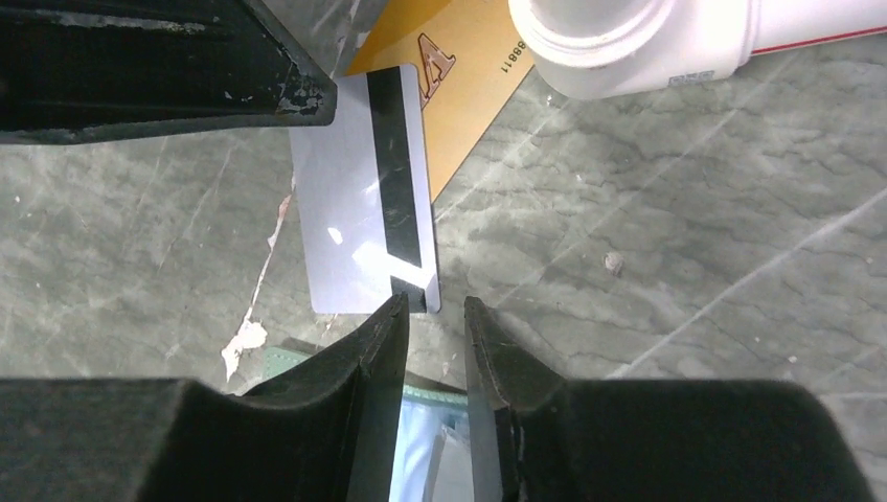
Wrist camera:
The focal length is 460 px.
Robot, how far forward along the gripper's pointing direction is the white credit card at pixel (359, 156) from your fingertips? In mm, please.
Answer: 49 mm
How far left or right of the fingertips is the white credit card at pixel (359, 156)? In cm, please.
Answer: left: 2.8 cm
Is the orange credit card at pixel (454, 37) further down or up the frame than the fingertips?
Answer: up
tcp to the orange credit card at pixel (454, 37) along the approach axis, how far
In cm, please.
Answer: 6.6 cm
